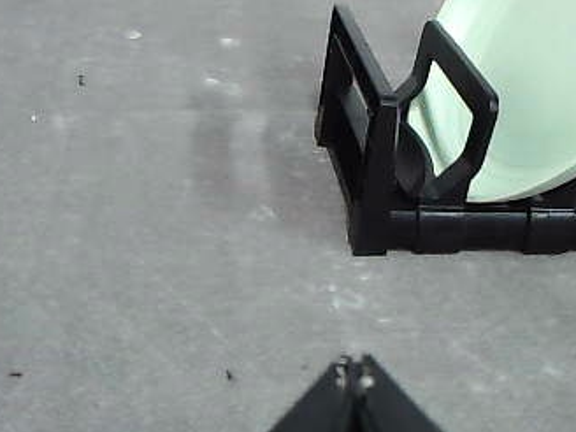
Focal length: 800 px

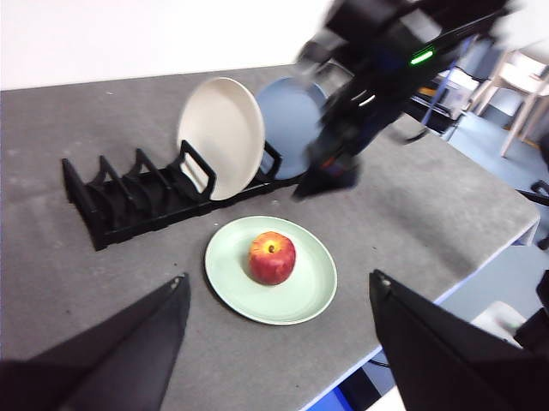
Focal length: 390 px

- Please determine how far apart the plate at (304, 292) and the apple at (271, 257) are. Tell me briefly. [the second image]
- They're about 87 millimeters apart.
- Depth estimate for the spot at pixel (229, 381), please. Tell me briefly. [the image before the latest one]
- It's roughly 293 millimeters from the lens.
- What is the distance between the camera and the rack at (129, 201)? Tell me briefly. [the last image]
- Roughly 611 millimeters from the viewpoint.
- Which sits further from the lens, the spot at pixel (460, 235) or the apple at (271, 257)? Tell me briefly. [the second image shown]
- The spot at pixel (460, 235) is more distant.
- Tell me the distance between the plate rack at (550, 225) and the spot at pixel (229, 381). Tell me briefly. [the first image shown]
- Just about 181 millimeters.
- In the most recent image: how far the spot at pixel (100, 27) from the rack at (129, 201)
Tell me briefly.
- Around 425 millimeters, point to point.
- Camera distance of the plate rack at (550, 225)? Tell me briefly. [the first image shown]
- Approximately 379 millimeters.
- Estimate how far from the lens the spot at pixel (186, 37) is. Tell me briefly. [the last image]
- Depth: 929 millimeters.
